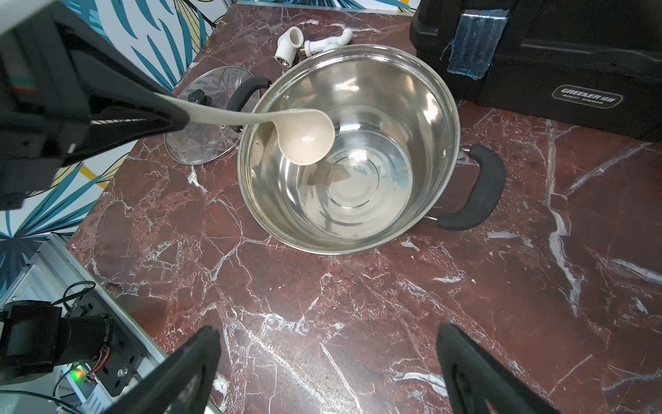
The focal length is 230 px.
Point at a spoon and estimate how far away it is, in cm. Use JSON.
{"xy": [304, 127], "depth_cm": 34.0}
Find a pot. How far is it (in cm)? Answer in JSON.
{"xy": [336, 206], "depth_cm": 37.1}
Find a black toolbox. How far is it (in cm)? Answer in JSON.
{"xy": [575, 69], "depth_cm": 25.1}
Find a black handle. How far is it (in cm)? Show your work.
Position in the image: (479, 207)
Edge pixels: (458, 230), (495, 153)
Size in the image = √((495 - 458)² + (230 - 153)²) = 85 px
Actual size ≈ 7.5 cm
Distance from the camera = focal length · actual size / size in the image = 230 · 7.5 / 85 = 20.3 cm
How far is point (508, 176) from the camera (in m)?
0.32
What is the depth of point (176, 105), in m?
0.17
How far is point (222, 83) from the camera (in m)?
0.54
